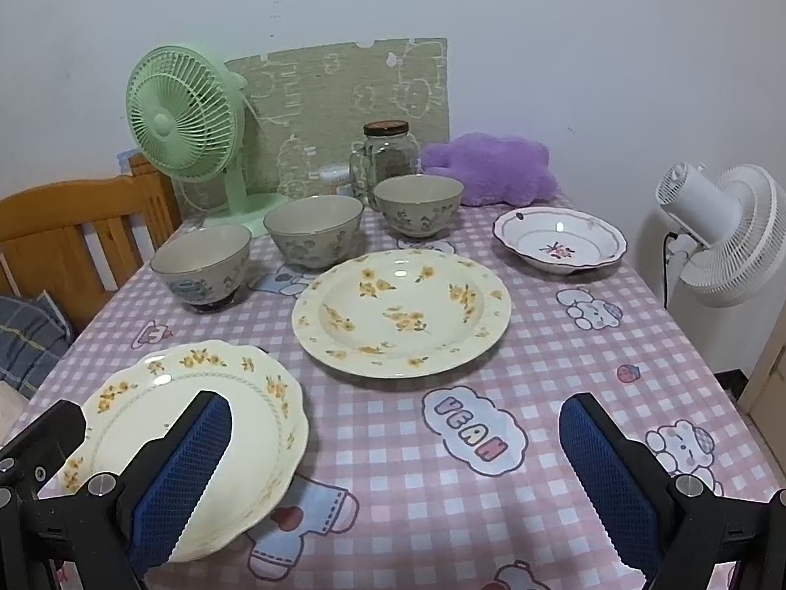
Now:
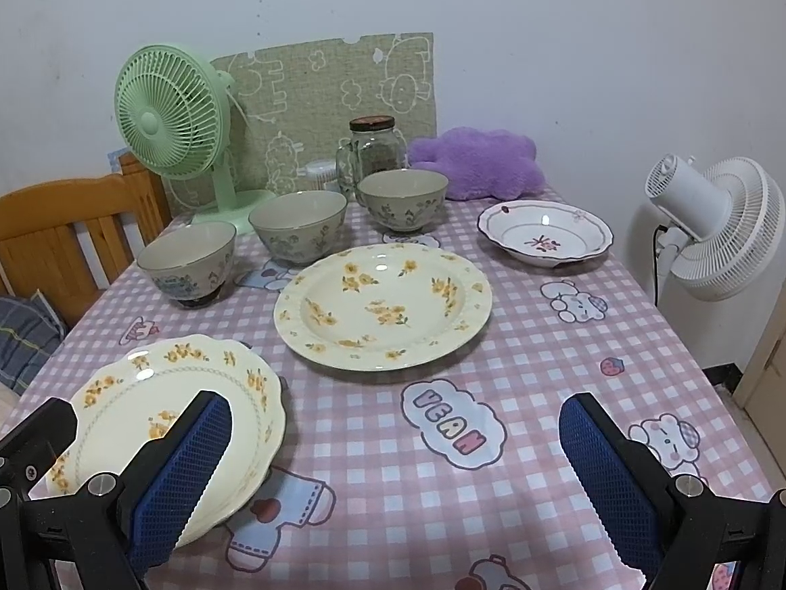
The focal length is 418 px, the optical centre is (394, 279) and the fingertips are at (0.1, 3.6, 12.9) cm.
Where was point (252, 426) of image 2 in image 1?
[272, 433]
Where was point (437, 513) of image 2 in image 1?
[461, 519]
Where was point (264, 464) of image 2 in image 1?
[288, 472]
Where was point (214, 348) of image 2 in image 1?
[232, 353]
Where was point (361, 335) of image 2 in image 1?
[380, 341]
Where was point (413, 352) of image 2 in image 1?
[435, 359]
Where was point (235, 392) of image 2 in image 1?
[252, 397]
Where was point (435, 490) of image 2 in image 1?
[459, 496]
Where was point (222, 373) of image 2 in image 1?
[241, 378]
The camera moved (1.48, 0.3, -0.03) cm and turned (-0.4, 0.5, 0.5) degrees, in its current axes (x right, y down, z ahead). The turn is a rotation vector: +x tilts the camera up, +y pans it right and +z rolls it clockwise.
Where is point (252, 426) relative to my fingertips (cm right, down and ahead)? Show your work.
Match in image 1: (272, 433)
Lens distortion: too large to triangulate
Estimated depth ~ 28.7 cm
Right of the camera ~ -10.7 cm
Down from the camera ~ 11.0 cm
From the fingertips = (right, down, depth) - fingertips = (-10.7, 11.0, 28.7) - (0.1, 3.6, 12.9) = (-10.8, 7.4, 15.8) cm
Would closing now pinch that exact spot? no
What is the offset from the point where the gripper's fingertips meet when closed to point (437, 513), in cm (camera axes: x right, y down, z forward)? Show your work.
Match in image 1: (461, 519)
Lens distortion: too large to triangulate
Estimated depth ~ 23.5 cm
Right of the camera ~ 2.7 cm
Down from the camera ~ 14.8 cm
From the fingertips = (right, down, depth) - fingertips = (2.7, 14.8, 23.5) - (0.1, 3.6, 12.9) = (2.6, 11.2, 10.6) cm
Would closing now pinch that exact spot? no
